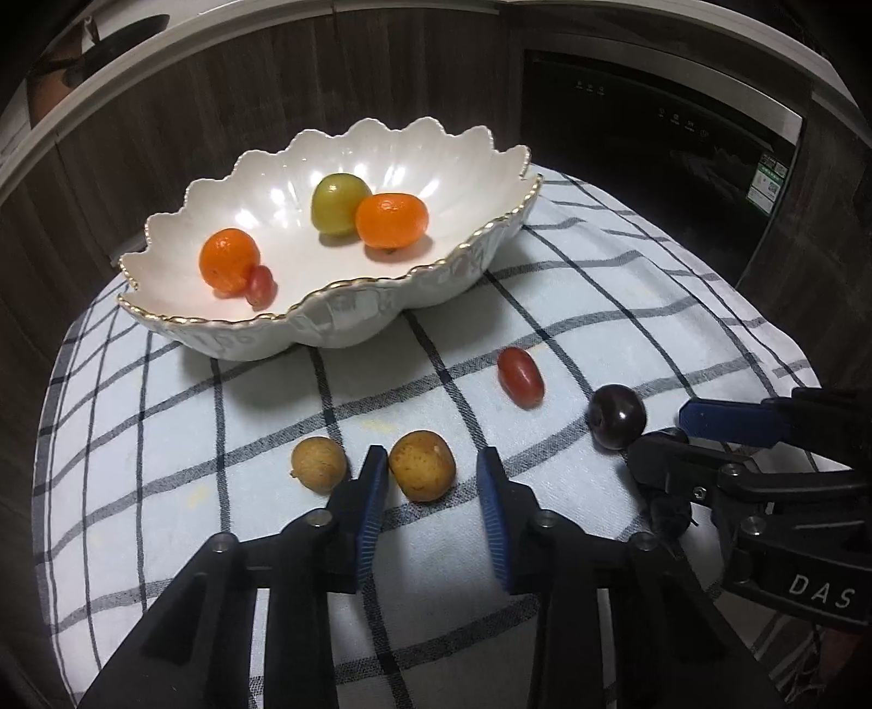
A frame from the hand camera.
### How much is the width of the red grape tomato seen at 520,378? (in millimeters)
roughly 18 millimeters

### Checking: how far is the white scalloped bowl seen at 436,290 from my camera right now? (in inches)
That's 5.4 inches.

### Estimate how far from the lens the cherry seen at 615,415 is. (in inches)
Approximately 4.7 inches.

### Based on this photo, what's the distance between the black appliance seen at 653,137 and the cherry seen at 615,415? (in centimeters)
roughly 54.4 centimeters

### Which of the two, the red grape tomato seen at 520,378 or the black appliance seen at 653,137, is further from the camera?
My answer is the black appliance.

